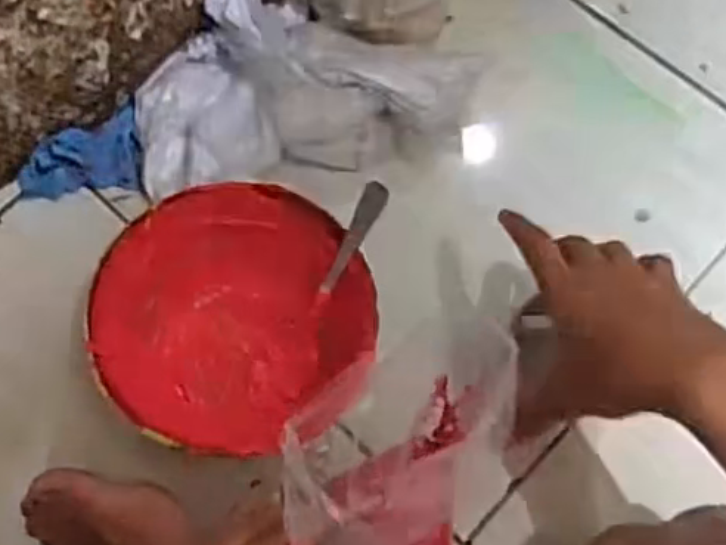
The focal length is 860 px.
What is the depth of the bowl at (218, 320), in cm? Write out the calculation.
Opposite edges: (85, 320), (377, 320)
True size: about 19.2 cm
Size in pixels = 377 - 85 = 292 px
Distance = focal length * true size / size in pixels = 860 * 19.2 / 292 = 56.5 cm
